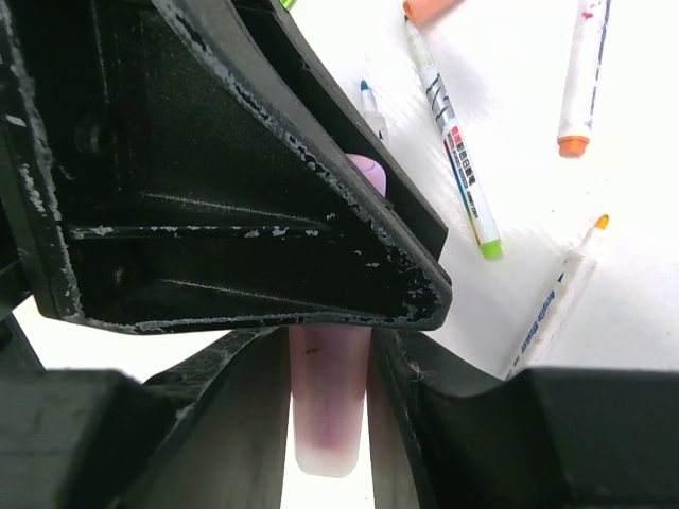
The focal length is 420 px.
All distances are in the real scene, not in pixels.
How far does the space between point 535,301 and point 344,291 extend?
0.15 metres

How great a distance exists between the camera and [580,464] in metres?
0.03

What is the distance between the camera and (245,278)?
9.2cm

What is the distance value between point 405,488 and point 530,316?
15.4 centimetres

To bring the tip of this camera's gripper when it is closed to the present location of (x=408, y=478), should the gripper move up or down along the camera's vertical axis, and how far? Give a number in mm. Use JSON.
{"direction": "down", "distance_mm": 19}

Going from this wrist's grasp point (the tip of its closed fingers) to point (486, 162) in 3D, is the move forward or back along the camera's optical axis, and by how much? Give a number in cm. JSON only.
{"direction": "forward", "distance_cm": 5.7}

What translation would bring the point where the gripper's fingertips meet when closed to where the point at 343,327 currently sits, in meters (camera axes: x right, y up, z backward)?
(0.004, -0.002, 0.034)

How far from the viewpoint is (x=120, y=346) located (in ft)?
1.01

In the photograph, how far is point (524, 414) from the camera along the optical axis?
33 millimetres

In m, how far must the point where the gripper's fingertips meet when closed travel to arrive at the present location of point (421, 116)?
0.12

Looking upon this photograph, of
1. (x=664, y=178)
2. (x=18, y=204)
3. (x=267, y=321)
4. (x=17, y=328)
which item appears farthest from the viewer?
(x=17, y=328)

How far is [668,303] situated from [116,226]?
8.48 inches

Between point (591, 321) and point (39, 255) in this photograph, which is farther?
point (591, 321)

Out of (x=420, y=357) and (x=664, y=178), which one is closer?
(x=420, y=357)

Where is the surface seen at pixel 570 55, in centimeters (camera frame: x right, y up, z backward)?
(10.8, 9.1, -19.1)

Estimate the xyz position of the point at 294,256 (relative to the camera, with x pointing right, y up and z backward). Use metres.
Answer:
(-0.009, -0.001, -0.087)

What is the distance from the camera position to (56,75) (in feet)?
0.21

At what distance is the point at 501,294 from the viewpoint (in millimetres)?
206

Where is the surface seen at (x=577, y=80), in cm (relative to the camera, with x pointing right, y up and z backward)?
(10.7, 7.6, -18.3)

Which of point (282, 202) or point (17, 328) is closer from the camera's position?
point (282, 202)

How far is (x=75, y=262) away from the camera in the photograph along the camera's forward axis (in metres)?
0.08

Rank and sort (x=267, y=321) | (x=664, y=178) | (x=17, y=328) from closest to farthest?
(x=267, y=321) < (x=664, y=178) < (x=17, y=328)

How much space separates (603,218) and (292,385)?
0.513 feet

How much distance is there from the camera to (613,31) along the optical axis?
0.606 ft

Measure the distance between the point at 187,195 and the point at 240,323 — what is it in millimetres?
29

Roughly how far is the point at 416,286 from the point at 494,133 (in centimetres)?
14.7

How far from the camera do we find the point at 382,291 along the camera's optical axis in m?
0.09
